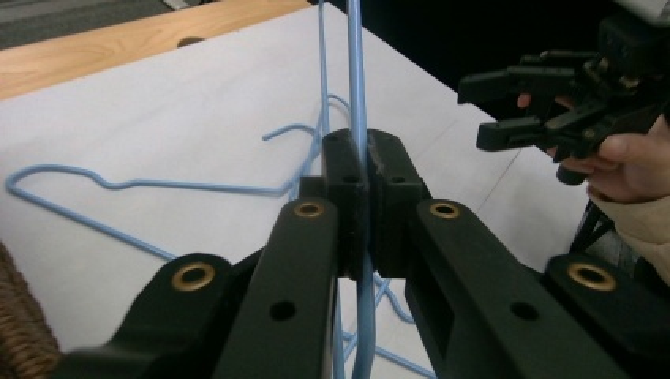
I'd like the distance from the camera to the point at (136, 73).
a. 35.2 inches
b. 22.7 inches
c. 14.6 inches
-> c
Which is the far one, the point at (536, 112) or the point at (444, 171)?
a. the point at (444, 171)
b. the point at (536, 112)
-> a
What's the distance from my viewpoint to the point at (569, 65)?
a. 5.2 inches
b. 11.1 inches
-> b
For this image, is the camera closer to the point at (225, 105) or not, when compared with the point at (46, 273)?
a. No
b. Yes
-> a
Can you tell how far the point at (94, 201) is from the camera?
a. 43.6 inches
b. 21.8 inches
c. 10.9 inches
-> c
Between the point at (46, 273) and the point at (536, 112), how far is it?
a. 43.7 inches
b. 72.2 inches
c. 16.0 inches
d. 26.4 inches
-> c
